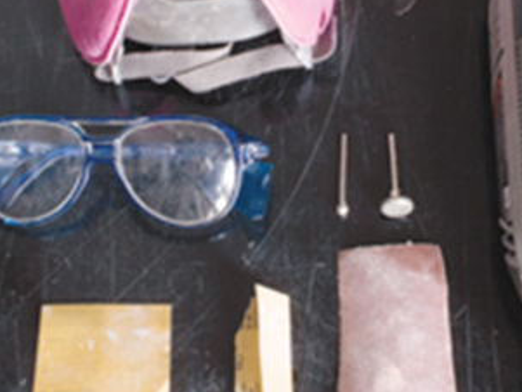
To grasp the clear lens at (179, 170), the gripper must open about 62 mm.
